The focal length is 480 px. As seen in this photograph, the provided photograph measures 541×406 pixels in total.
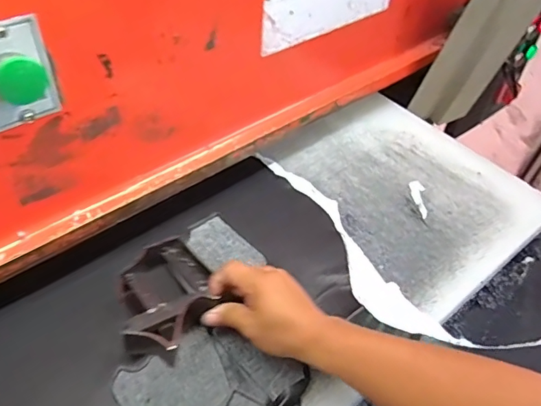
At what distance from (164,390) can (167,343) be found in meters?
0.066

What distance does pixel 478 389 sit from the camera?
1.217 ft

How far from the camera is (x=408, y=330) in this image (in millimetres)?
532

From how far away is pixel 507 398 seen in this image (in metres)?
0.361

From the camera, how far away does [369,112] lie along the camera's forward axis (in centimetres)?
83.4

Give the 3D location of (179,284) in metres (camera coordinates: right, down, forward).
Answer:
(-0.102, 0.091, 0.540)

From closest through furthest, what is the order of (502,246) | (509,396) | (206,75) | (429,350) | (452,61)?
(509,396) < (429,350) < (206,75) < (502,246) < (452,61)

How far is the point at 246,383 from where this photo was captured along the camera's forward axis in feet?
1.570

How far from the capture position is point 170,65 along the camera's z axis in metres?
0.498

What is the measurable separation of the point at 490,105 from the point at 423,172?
47.6 cm

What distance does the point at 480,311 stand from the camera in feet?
1.970

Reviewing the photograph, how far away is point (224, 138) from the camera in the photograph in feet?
2.051

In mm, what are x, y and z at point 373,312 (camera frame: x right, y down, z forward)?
(115, 122, 540)

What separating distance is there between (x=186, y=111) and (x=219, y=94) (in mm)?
48

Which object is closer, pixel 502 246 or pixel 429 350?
pixel 429 350

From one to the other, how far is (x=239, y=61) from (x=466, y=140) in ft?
5.499

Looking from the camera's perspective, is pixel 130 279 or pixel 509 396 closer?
pixel 509 396

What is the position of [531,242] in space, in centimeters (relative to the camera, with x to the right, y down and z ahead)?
(36.7, 5.6, 68.2)

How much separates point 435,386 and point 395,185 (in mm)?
366

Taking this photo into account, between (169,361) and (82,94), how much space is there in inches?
10.28

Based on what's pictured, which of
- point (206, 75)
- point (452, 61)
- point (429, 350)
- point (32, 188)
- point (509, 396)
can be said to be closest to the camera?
point (509, 396)

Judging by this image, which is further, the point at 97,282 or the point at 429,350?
the point at 97,282

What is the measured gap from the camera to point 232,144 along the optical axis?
62.5 cm
